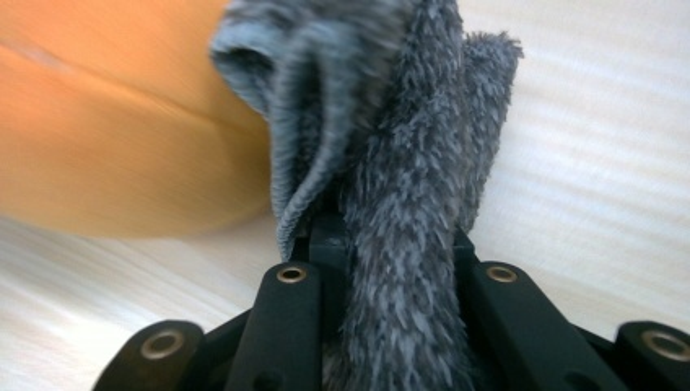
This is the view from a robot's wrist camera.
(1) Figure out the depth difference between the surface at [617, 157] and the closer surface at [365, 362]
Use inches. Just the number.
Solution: 2.8
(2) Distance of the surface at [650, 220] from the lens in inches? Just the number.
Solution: 5.0
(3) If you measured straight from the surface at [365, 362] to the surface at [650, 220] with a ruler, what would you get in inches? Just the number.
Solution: 5.0
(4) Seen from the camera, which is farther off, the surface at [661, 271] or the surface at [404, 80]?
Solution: surface at [661, 271]
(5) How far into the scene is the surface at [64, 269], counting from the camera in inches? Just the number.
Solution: 5.4
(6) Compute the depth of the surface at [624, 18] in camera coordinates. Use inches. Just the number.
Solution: 6.2
